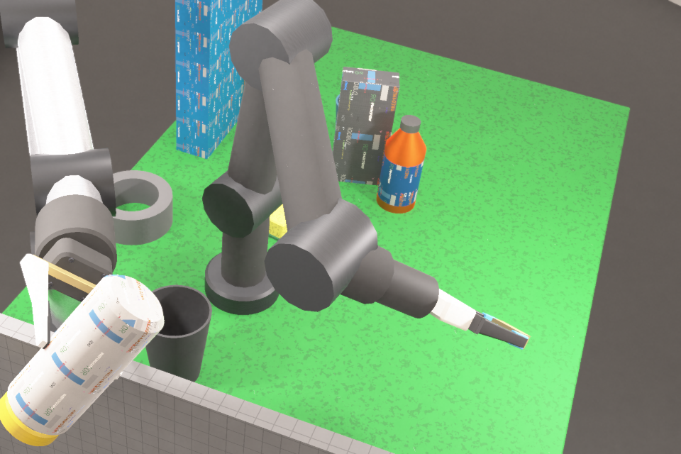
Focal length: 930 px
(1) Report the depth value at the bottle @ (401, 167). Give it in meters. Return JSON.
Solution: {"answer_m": 1.41}
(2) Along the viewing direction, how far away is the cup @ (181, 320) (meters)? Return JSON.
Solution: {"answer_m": 1.17}
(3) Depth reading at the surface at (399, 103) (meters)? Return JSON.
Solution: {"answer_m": 1.71}
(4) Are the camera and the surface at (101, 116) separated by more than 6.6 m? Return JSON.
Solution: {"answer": false}
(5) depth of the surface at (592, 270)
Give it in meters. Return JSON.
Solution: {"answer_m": 1.42}
